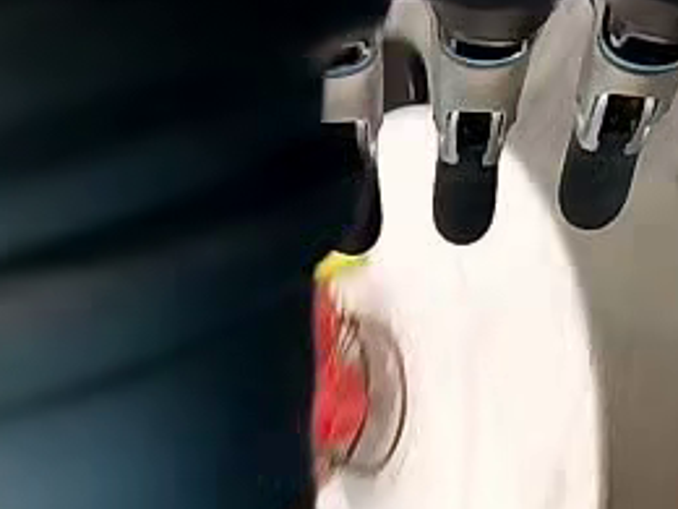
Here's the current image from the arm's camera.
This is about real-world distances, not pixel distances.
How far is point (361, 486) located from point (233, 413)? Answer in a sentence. The direct distance between point (361, 486) and point (233, 413) works out to 25.9 inches.
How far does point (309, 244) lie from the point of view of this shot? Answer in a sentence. From the viewpoint of this photo, point (309, 244) is 2.6 inches away.
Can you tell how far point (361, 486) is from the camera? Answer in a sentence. In camera coordinates, point (361, 486) has a depth of 27.3 inches.
